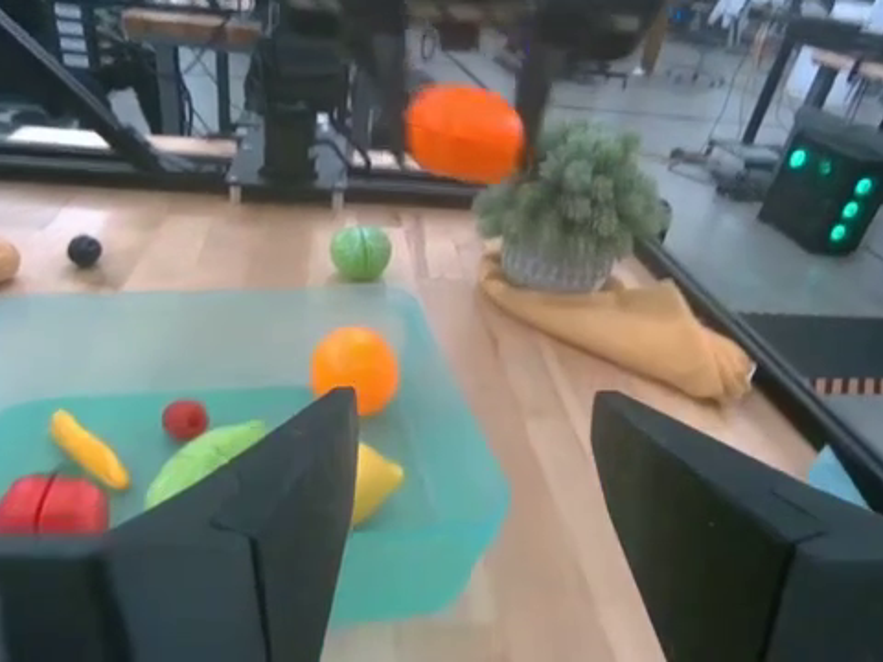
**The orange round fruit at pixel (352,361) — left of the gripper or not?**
yes

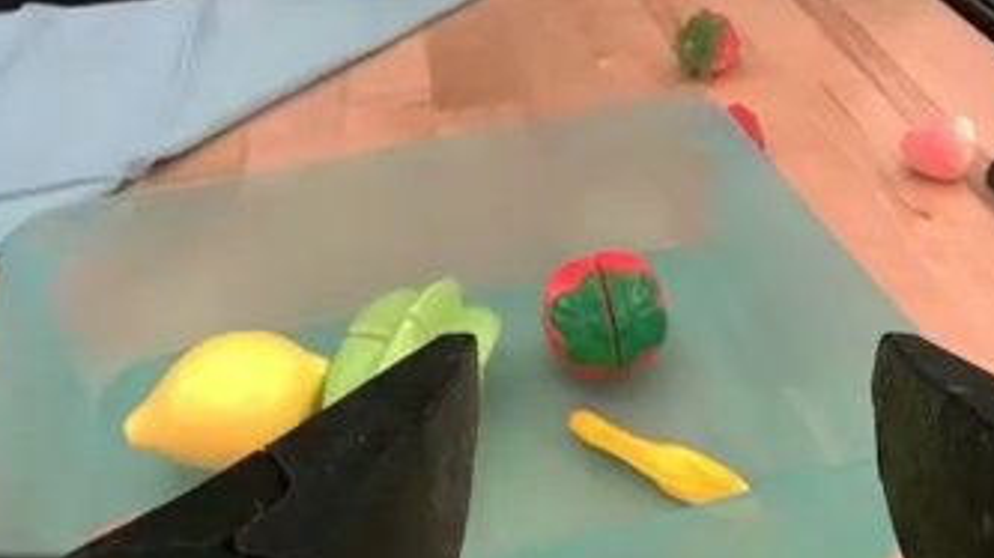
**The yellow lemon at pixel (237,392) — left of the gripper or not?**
yes

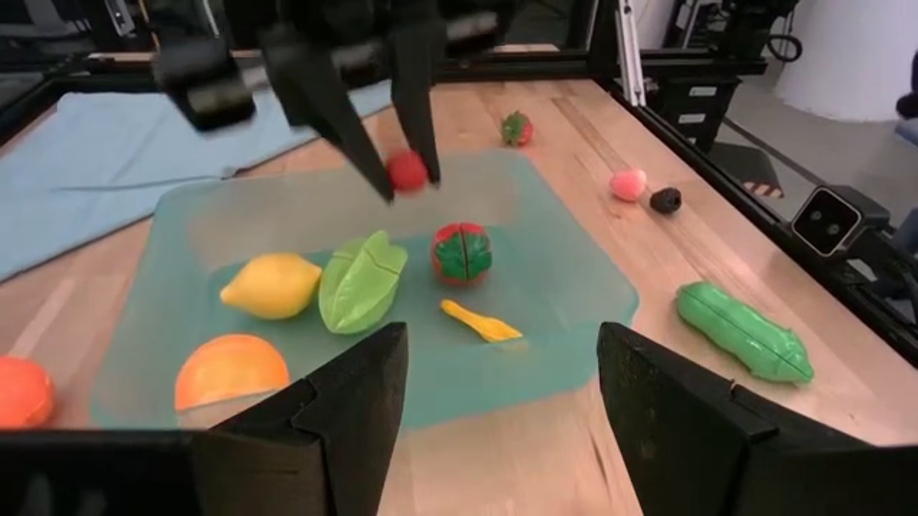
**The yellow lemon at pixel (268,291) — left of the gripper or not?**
yes

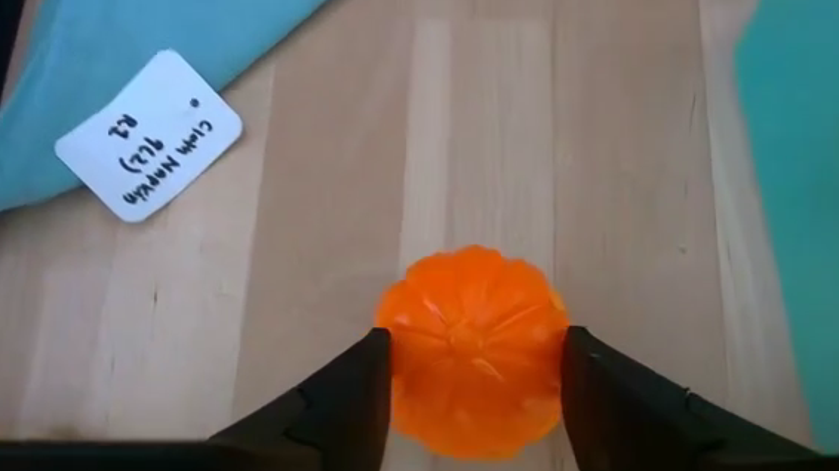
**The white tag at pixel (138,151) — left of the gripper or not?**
yes

